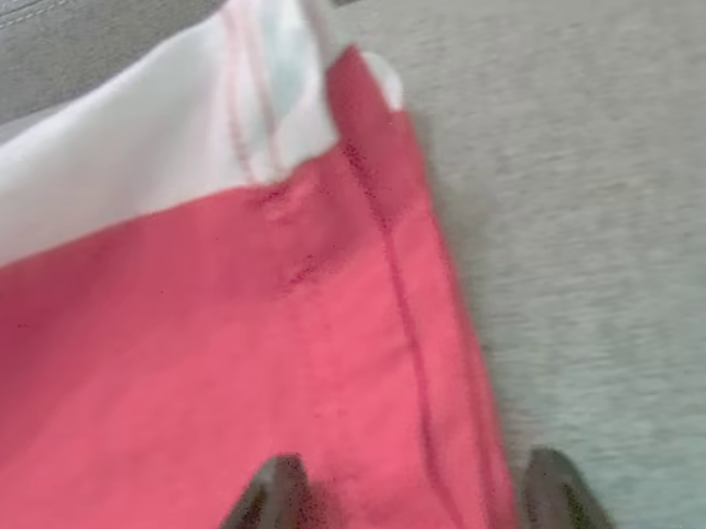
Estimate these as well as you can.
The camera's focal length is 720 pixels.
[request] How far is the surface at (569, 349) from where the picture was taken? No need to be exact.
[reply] about 10 cm
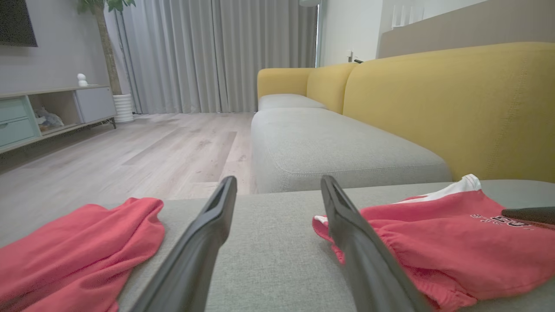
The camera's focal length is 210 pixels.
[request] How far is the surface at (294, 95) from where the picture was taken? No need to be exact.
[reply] about 243 cm
